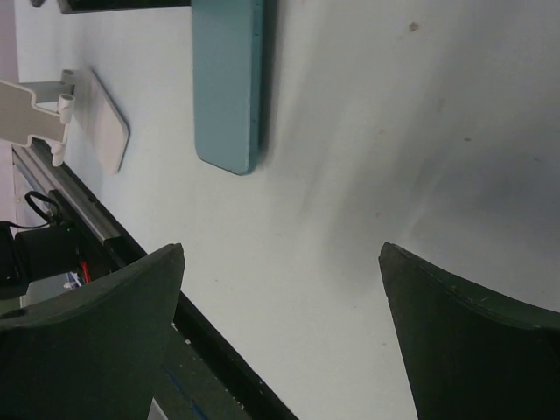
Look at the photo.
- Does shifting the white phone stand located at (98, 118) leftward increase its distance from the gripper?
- yes
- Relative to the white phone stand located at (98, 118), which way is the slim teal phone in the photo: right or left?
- right
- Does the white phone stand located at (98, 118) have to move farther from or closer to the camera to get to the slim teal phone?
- closer
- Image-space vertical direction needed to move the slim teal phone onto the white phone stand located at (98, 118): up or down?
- down
